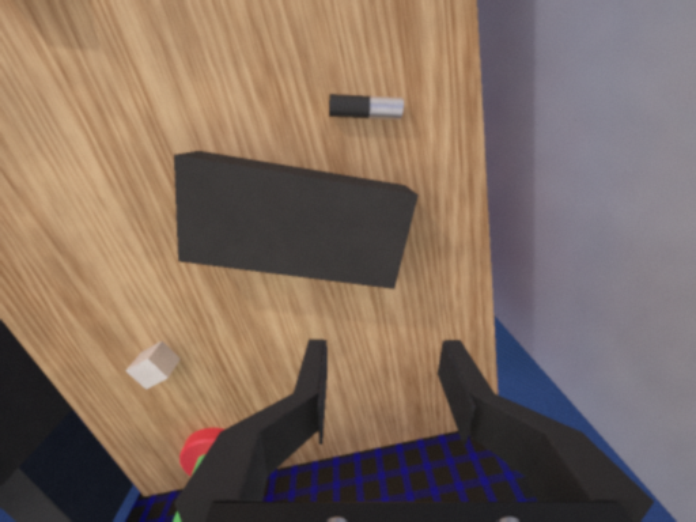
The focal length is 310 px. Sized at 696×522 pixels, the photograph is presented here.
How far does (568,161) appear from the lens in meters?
0.368

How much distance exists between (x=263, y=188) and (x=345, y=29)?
0.152 metres

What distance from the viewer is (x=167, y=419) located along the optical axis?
1.382ft

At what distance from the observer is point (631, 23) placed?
261 mm

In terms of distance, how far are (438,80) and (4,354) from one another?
93.3cm

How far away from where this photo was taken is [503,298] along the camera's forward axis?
25.07 inches

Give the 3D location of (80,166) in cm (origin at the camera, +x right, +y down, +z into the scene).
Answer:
(-25.1, -8.9, 29.3)

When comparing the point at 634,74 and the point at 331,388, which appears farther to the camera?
the point at 331,388

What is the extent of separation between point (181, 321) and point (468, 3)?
1.387ft

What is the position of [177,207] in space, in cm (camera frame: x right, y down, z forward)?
(-14.2, -4.5, 26.0)

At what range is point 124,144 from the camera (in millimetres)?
288

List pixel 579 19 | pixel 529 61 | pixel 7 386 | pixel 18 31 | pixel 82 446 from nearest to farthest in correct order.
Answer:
pixel 18 31 → pixel 579 19 → pixel 529 61 → pixel 7 386 → pixel 82 446

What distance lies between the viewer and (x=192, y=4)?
25.1 cm

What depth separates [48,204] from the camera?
1.001 ft

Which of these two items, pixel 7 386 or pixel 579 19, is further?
pixel 7 386

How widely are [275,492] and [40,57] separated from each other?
549 millimetres

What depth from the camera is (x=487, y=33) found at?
474 mm
